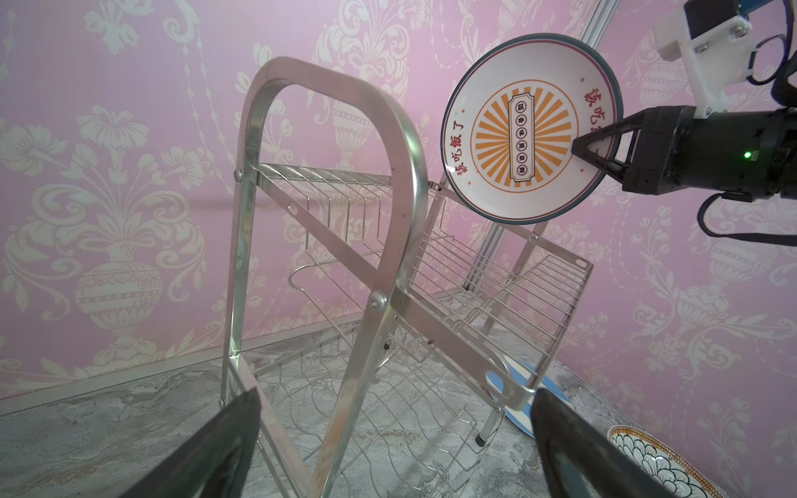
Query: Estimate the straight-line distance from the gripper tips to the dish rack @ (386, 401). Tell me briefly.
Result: Roughly 0.431 metres.
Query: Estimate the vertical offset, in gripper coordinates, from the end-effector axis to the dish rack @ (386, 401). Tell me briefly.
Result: The gripper should go 0.351 metres down.
